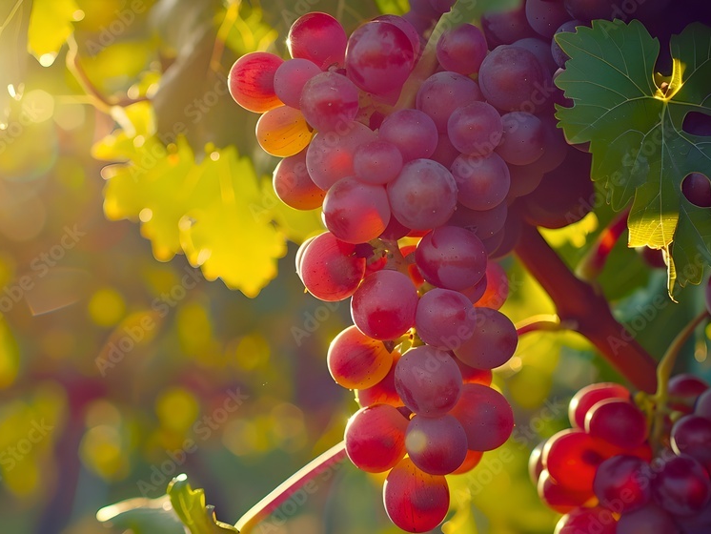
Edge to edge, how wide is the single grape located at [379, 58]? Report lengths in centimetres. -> 2.1 centimetres
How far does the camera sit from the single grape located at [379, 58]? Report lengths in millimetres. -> 285 millimetres
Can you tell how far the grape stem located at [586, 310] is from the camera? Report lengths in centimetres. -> 34.4 centimetres
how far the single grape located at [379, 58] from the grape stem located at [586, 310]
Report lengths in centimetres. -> 11.3 centimetres
